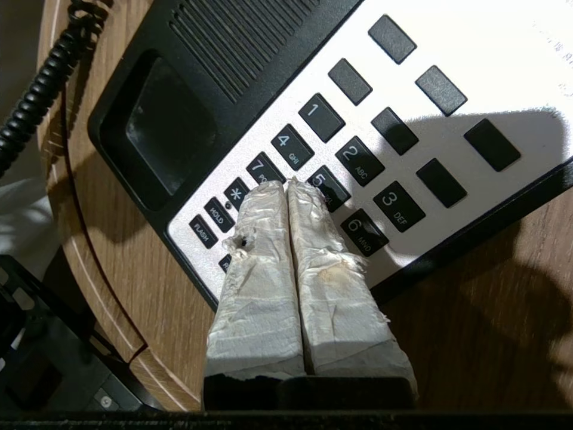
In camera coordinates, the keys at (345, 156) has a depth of 13 cm.
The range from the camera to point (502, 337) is 16 cm.
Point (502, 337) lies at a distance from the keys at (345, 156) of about 10 cm.
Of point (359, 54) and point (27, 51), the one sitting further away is point (27, 51).
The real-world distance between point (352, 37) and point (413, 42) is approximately 2 cm.
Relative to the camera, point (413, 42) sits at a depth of 12 cm.
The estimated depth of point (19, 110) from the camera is 21 cm.
